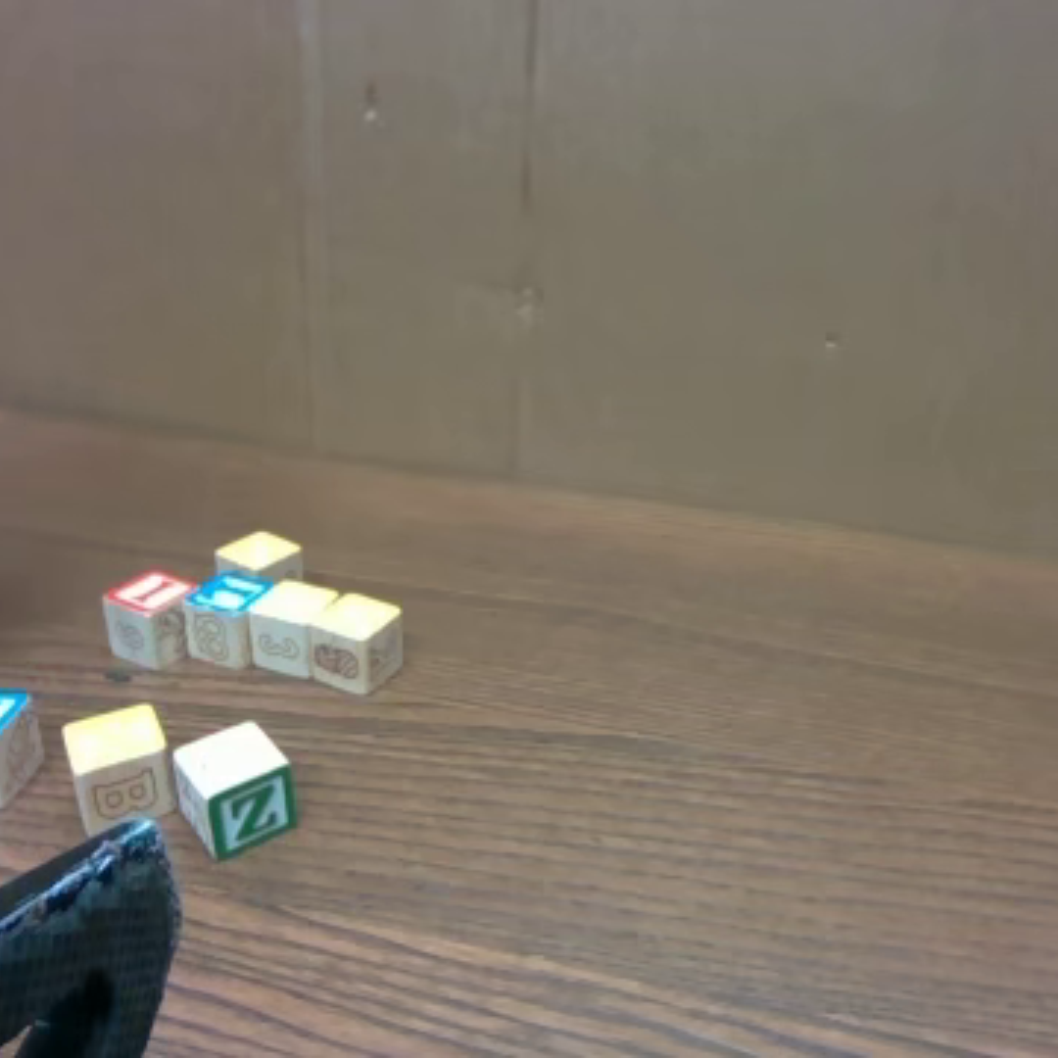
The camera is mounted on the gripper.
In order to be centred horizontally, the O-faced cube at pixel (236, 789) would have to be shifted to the right.
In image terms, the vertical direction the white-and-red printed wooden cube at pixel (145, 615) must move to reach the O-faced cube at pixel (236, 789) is down.
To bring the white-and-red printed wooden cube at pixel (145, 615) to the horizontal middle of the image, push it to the right.
